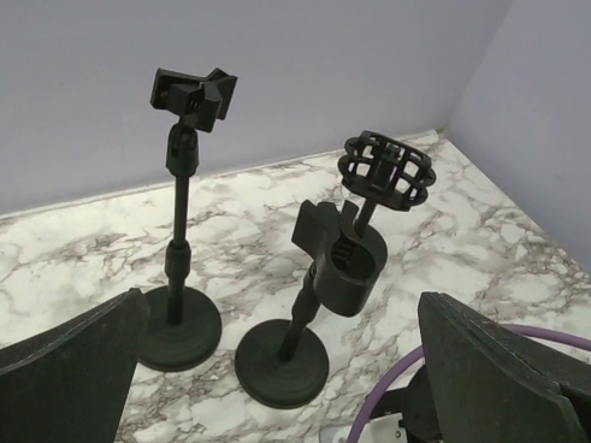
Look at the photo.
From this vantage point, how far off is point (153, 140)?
65.9 cm.
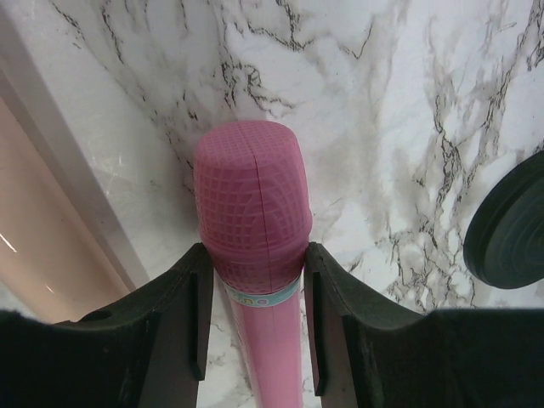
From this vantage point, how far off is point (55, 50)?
11.3 cm.
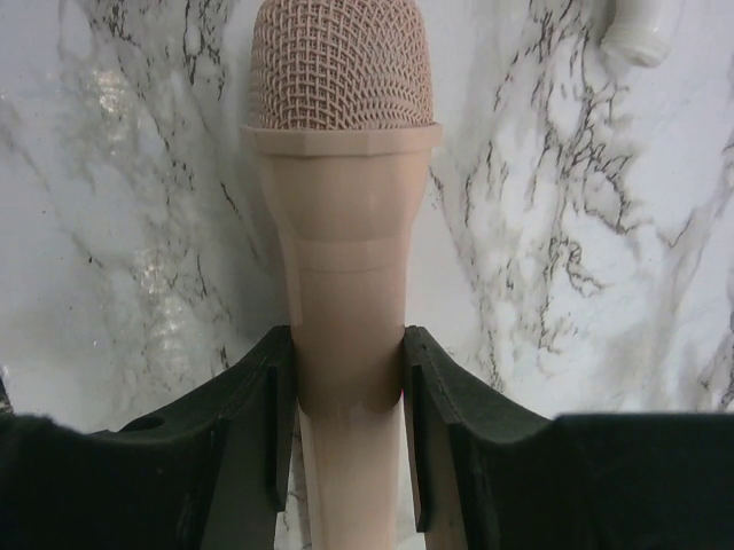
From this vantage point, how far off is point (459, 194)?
15.6 cm.
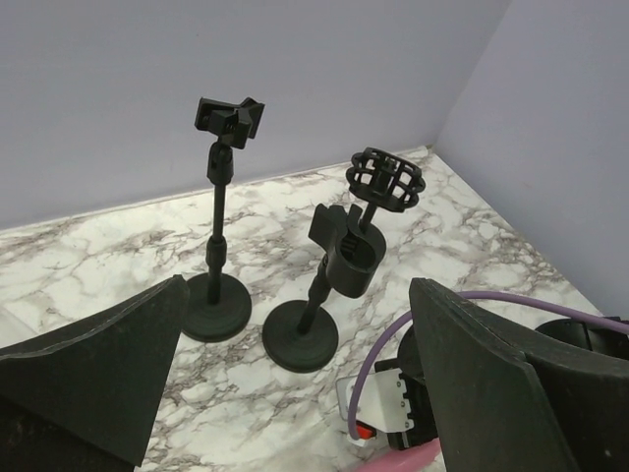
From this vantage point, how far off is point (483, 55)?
84.3 cm.
